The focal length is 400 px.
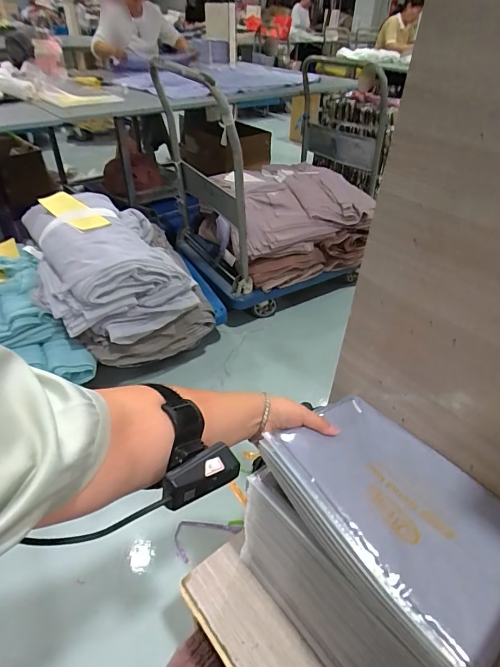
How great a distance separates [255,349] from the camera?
153.0 centimetres

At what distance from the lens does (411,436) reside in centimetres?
55.0

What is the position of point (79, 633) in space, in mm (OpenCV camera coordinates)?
(-354, 622, 829)

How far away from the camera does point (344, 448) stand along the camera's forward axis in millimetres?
509

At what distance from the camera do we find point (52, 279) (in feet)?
3.724

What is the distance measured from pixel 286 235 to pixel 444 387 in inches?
39.54

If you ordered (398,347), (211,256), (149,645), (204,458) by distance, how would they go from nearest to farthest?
(204,458)
(398,347)
(149,645)
(211,256)

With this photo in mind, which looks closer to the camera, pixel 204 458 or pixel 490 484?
pixel 204 458

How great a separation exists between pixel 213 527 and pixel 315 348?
0.726 m

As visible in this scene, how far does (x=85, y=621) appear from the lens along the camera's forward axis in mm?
849

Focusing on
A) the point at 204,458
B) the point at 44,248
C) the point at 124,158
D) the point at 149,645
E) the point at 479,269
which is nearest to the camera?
the point at 204,458

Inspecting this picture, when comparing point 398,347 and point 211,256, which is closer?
point 398,347

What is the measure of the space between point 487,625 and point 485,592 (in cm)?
2.9

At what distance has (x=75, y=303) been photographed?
1.051m

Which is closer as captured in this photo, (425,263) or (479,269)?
(479,269)

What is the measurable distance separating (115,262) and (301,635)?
883 mm

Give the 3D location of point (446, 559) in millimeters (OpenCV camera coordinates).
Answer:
(205, 236, 417)

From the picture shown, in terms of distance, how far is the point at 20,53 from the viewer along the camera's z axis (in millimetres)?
2165

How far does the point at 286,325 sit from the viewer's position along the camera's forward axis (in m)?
1.570

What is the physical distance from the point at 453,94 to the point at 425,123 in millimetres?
39

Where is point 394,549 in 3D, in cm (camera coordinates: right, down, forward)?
(15.2, 22.7, 42.1)

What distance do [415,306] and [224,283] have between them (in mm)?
1124

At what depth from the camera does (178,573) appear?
3.046ft
